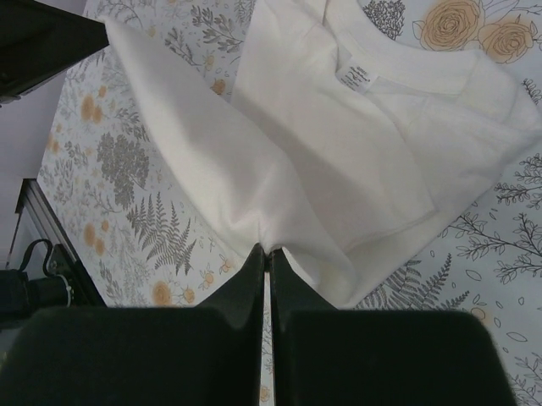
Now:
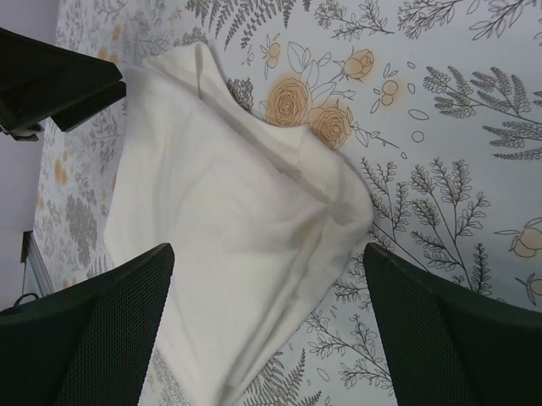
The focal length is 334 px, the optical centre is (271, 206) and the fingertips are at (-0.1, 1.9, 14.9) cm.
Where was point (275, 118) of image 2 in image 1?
[433, 37]
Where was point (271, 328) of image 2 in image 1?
[403, 233]
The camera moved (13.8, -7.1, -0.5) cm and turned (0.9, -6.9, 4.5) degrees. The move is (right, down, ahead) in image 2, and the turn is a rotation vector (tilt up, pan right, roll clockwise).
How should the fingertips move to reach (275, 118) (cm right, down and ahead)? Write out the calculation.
Match in image 1: (433, 37)
Lens distortion: small
Corrected for the turn = (433, 37) rotated by (-0.9, 6.9, -4.5) degrees = (469, 18)
Parallax in x = 469 - 275 = 194 px
Pixels from centre = 469 - 271 = 198 px
Depth = (focal length * move right - pixels from centre * move ahead) / parallax = (334 * 13.8 - 198 * (-0.5)) / 194 = (4609.2 - (-99)) / 194 = 4708.2 / 194 = 24.3 cm
Right of the camera = (x - centre x) * depth / focal length = (275 - 271) * 24.3 / 334 = 0.3 cm
Down from the camera = (y - centre y) * depth / focal length = (118 - 206) * 24.3 / 334 = -6.4 cm
From the fingertips = (right, down, depth) - fingertips = (0.3, -6.4, 24.3) - (-0.1, 1.9, 14.9) = (0.4, -8.3, 9.4) cm
Between the fingers? no
